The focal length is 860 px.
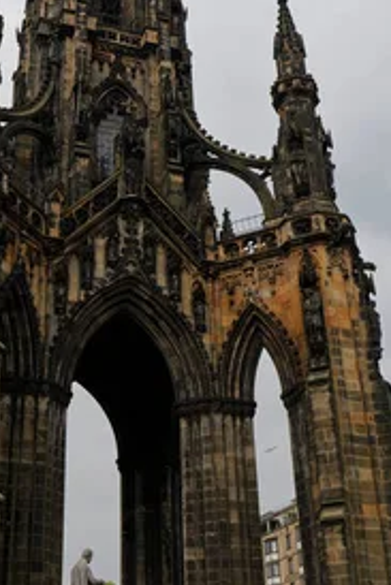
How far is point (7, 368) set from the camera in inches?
700

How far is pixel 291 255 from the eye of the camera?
64.0 ft

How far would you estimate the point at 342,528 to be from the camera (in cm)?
1577

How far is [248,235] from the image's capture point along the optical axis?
2081cm

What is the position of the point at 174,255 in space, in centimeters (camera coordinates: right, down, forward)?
(-53, -92, 2079)

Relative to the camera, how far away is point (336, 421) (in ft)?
54.9

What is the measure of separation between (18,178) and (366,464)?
9.79 metres

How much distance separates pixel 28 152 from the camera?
21.7m

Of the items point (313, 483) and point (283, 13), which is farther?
point (283, 13)

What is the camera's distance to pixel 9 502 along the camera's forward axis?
16807 millimetres

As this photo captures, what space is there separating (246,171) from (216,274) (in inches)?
138

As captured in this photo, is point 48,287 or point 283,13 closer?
point 48,287

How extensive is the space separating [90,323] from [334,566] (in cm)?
727

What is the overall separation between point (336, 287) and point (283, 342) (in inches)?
76.5

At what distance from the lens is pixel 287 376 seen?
1902 centimetres

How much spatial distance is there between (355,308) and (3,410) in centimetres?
758

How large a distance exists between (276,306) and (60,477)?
618 cm

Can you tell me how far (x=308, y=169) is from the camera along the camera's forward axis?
779 inches

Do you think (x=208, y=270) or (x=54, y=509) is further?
(x=208, y=270)

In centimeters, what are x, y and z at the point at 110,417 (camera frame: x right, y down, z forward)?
(-239, 347, 2389)

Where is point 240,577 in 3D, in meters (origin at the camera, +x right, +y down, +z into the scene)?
(0.92, 5.97, 18.31)
